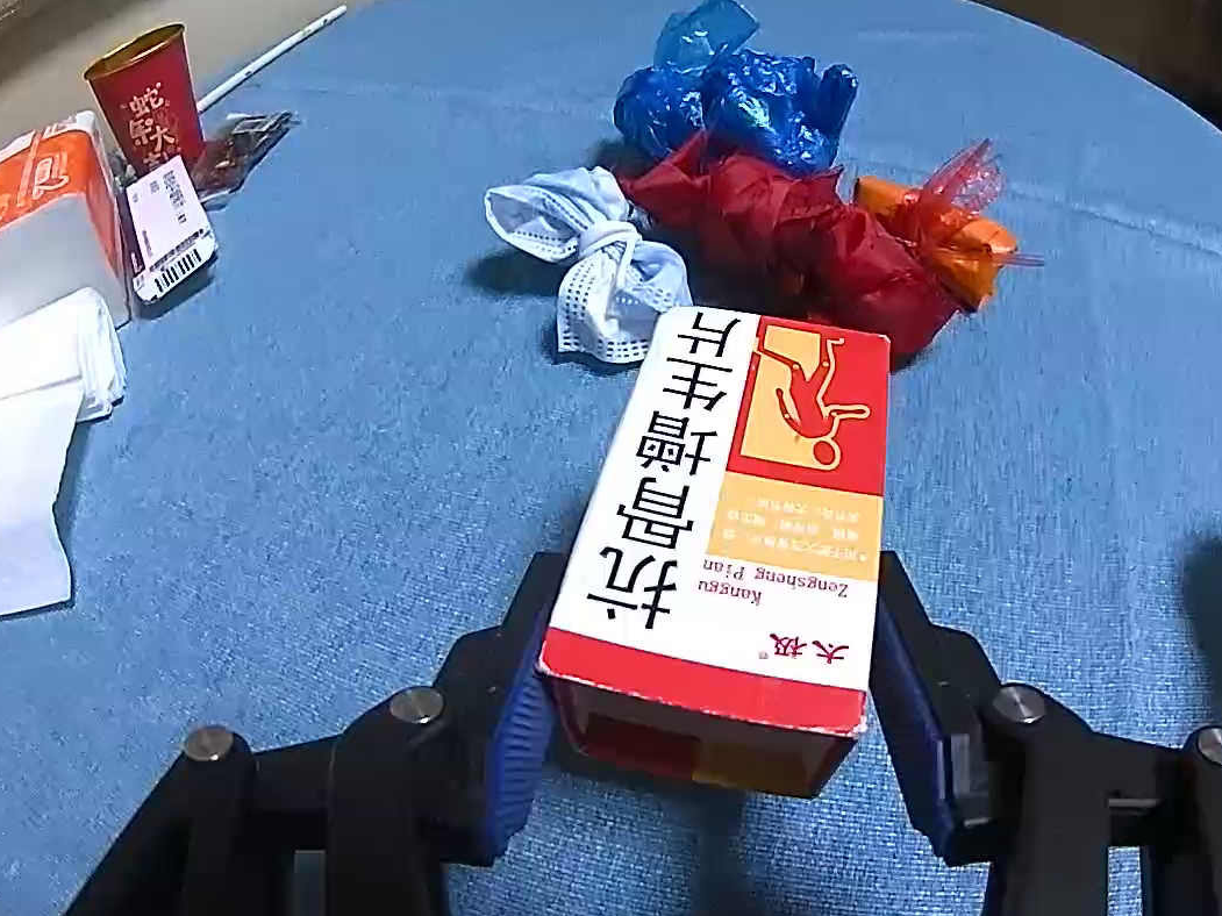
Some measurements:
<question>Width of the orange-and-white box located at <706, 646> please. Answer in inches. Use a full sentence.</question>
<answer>To grasp the orange-and-white box located at <706, 646>, the gripper must open about 1.8 inches.</answer>
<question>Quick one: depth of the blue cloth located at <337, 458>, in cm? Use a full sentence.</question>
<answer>The camera sees the blue cloth located at <337, 458> at a depth of 20.5 centimeters.</answer>
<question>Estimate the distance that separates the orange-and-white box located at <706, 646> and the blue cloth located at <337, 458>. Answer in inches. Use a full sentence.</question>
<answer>A string stretched from the orange-and-white box located at <706, 646> to the blue cloth located at <337, 458> would measure 6.3 inches.</answer>
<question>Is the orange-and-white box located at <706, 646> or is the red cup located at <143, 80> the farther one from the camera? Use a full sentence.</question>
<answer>Comparing the orange-and-white box located at <706, 646> with the red cup located at <143, 80>, the object at greater depth is the red cup.</answer>
